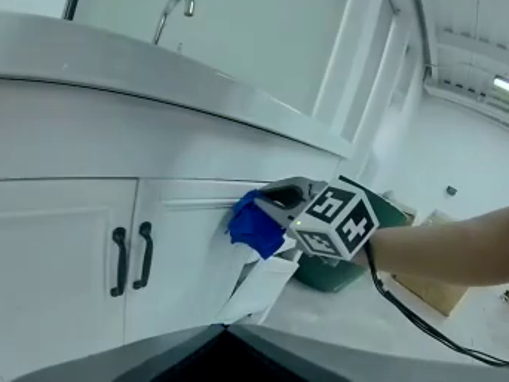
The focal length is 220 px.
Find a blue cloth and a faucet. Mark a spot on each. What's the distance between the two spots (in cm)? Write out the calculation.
Blue cloth: at (251, 228), depth ≈ 40.7 cm
Faucet: at (189, 11), depth ≈ 41.7 cm
Gap in the image plane ≈ 53.0 cm
Depth gap = 41.7 − 40.7 = 1.0 cm
Distance = √(gap in the image plane² + depth gap²) = √(53.0² + 1.0²) = 53.0 cm
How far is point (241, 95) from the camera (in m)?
0.275
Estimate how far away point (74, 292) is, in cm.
27.3
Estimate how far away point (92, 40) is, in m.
0.140
